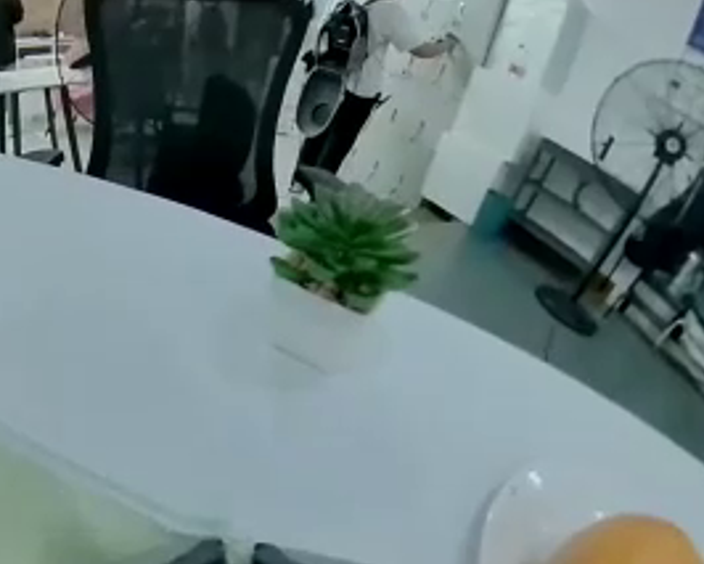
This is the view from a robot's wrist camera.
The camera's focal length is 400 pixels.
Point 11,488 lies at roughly 4 inches from the camera.
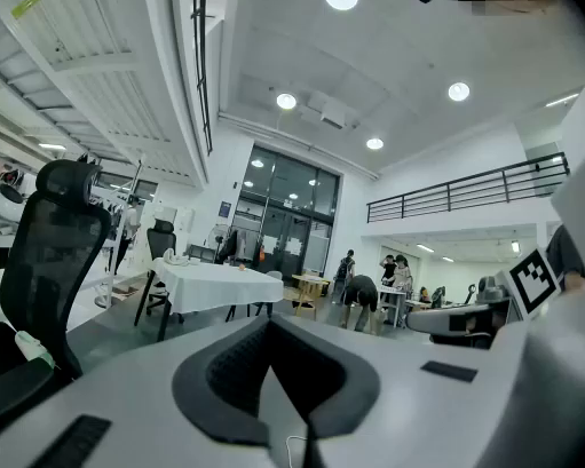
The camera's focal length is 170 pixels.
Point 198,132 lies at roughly 88 inches from the camera.
